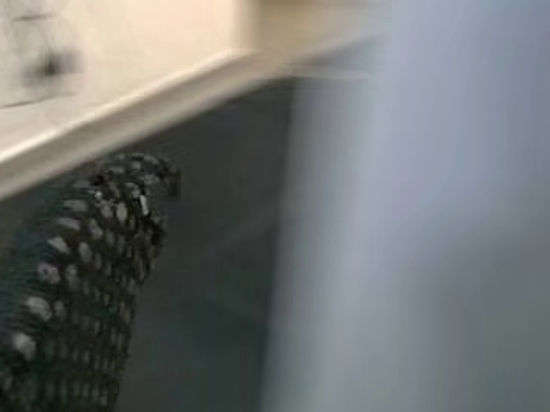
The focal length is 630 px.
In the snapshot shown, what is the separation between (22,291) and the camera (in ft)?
0.213

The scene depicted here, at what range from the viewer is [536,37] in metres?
0.048

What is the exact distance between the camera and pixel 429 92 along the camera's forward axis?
0.051 m

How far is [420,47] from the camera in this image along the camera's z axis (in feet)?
0.163

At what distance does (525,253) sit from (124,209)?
0.157ft

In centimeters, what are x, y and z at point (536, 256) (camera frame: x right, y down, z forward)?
(2.3, 0.4, 5.5)

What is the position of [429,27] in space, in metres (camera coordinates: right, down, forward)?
(0.013, -0.014, 0.049)

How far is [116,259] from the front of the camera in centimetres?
7.5

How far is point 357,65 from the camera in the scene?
51 millimetres

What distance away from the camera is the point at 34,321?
0.063 meters

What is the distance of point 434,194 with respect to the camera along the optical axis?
0.179ft

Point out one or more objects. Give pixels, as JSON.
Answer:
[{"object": "leg", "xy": [496, 163]}]
